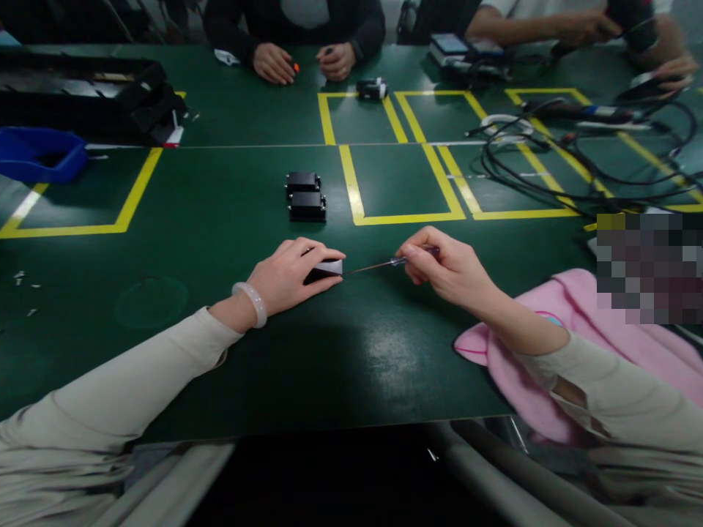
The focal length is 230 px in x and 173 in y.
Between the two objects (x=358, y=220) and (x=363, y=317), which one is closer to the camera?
(x=363, y=317)

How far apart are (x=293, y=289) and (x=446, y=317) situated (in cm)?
21.2

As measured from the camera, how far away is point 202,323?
0.223 meters

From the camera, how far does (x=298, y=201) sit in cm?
35.3

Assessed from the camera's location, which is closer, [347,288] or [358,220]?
[347,288]

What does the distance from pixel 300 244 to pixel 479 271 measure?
0.622ft

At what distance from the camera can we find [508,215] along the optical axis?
0.414m

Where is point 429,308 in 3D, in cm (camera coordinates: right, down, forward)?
(10.5, 8.1, 32.3)

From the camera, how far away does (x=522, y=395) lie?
25.5cm

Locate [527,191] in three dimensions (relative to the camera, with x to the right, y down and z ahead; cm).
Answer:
(32.3, -17.7, 45.9)

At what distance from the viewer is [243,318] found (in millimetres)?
235

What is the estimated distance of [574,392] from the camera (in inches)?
8.68

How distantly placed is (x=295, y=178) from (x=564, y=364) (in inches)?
17.48

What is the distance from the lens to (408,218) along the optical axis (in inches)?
15.50

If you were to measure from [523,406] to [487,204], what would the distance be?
382 millimetres

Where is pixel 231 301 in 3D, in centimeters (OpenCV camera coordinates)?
(-13.2, 5.6, 24.5)

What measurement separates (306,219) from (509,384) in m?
0.374

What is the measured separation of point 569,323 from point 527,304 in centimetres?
5.5

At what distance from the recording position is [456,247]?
8.78 inches

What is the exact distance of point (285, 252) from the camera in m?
0.267
